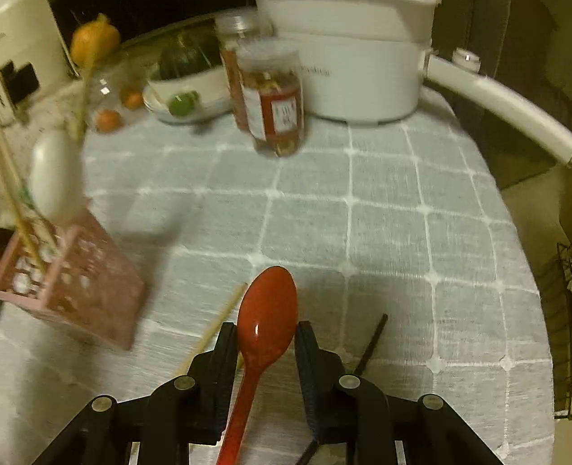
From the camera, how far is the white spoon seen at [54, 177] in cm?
10.1
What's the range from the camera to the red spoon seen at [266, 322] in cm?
11.0
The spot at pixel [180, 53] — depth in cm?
29.7
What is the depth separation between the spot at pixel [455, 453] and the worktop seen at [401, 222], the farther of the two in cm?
19.1
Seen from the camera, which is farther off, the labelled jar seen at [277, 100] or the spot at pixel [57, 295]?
labelled jar seen at [277, 100]
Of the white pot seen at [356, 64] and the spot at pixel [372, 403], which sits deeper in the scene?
white pot seen at [356, 64]
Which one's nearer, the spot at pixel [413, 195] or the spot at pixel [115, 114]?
spot at pixel [413, 195]
